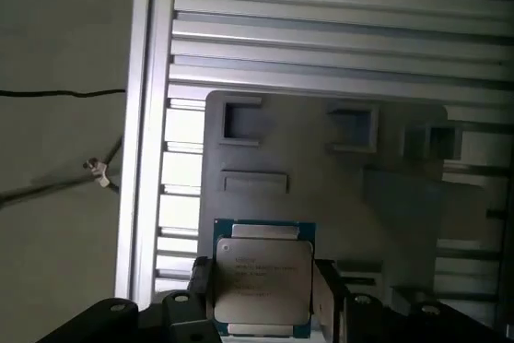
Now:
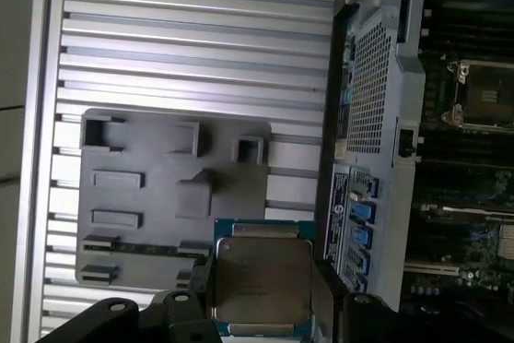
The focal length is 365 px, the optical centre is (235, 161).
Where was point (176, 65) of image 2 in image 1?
[323, 34]
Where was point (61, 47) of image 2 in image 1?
[173, 13]
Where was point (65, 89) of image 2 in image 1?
[179, 67]
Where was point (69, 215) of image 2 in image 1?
[186, 229]
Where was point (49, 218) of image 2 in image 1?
[158, 235]
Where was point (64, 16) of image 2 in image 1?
out of view
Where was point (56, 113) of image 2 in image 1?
[168, 98]
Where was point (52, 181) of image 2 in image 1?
[161, 186]
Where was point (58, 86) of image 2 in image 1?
[170, 63]
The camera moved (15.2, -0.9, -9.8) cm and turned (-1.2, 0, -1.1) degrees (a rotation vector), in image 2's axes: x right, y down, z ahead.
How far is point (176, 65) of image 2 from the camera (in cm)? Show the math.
Match in image 1: (323, 34)
Lens distortion: small
Corrected for the turn = (323, 34) rotated by (1.2, 0, 1.1) degrees = (326, 27)
Shift in x = 326 - 176 = 150 px
Pixels from centre = 326 - 235 = 91 px
Depth = (focal length * move right - pixels from centre * move ahead) / shift = (365 * 15.2 - 91 * (-9.8)) / 150 = (5548 - (-891.8)) / 150 = 6439.8 / 150 = 42.9 cm
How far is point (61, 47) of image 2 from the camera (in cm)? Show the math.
Match in image 1: (173, 13)
Lens distortion: small
Corrected for the turn = (173, 13) rotated by (1.2, 0, 1.1) degrees = (175, 3)
Shift in x = 175 - 61 = 114 px
Pixels from centre = 175 - 235 = -60 px
Depth = (focal length * move right - pixels from centre * move ahead) / shift = (365 * 15.2 - (-60) * (-9.8)) / 114 = (5548 - 588) / 114 = 4960 / 114 = 43.5 cm
